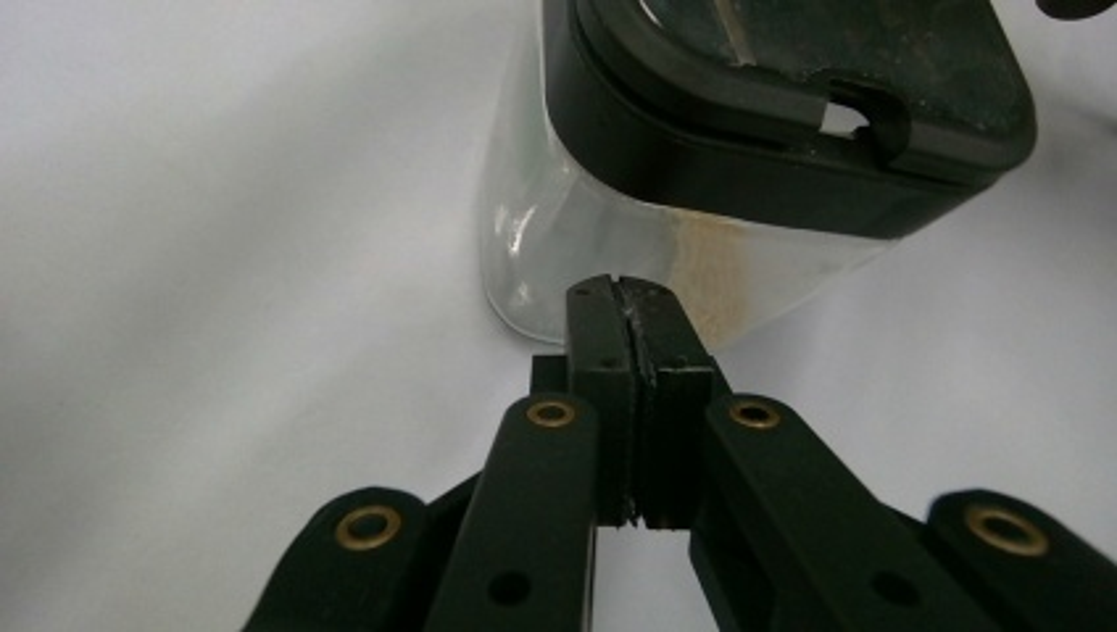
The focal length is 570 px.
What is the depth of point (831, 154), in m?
0.081
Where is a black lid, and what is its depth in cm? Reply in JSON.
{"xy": [696, 82], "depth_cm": 7.3}
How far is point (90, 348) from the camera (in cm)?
11.7
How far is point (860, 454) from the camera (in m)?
0.161
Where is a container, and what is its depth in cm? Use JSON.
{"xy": [738, 138], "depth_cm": 7.9}
